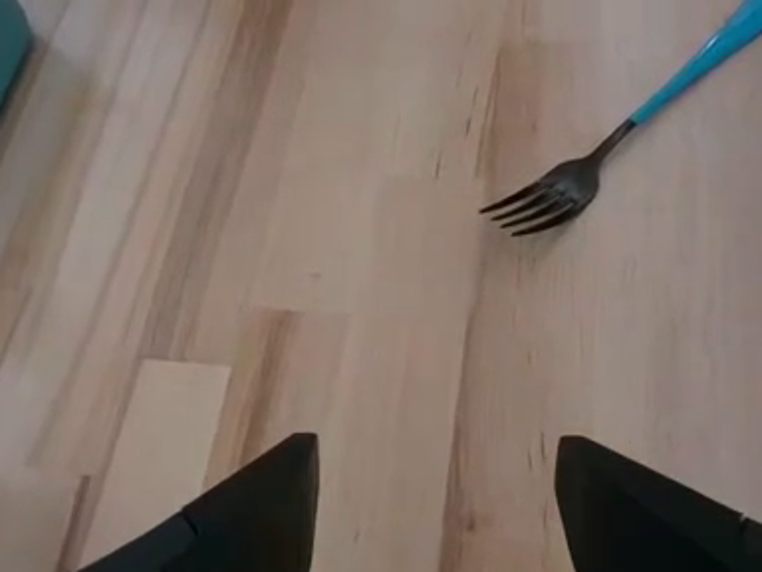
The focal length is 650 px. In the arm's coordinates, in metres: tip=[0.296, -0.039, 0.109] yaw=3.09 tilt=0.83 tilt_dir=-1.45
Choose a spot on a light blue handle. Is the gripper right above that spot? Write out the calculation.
Light blue handle: pixel (717, 52)
Spot straight below the gripper: (488, 570)
Gap right in the image ≈ 0.110 m
Gap up in the image ≈ 0.199 m
Image right, in the arm's axes = (cos(yaw), sin(yaw)) = (cos(3.09), sin(3.09)) = (-0.999, 0.052)
Image up, in the arm's axes = (-sin(yaw), cos(yaw)) = (-0.052, -0.999)
Move = gap right × image right + gap up × image up = 0.110 × (-0.999, 0.052) + 0.199 × (-0.052, -0.999) = (-0.120, -0.193) m
Target = tip + move = (0.296, -0.039) + (-0.120, -0.193) = (0.176, -0.232) m
Length of the move = √((-0.120)² + (-0.193)²) = 0.227 m
Lined up (within 0.02 m)? 0.227 ≥ 0.02, so no
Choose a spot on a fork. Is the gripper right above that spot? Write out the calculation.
Fork: pixel (558, 195)
Spot straight below the gripper: (488, 570)
Gap right in the image ≈ 0.039 m
Gap up in the image ≈ 0.139 m
Image right, in the arm's axes = (cos(yaw), sin(yaw)) = (cos(3.09), sin(3.09)) = (-0.999, 0.052)
Image up, in the arm's axes = (-sin(yaw), cos(yaw)) = (-0.052, -0.999)
Move = gap right × image right + gap up × image up = 0.039 × (-0.999, 0.052) + 0.139 × (-0.052, -0.999) = (-0.046, -0.137) m
Target = tip + move = (0.296, -0.039) + (-0.046, -0.137) = (0.250, -0.176) m
Length of the move = √((-0.046)² + (-0.137)²) = 0.145 m
Lined up (within 0.02 m)? 0.145 ≥ 0.02, so no
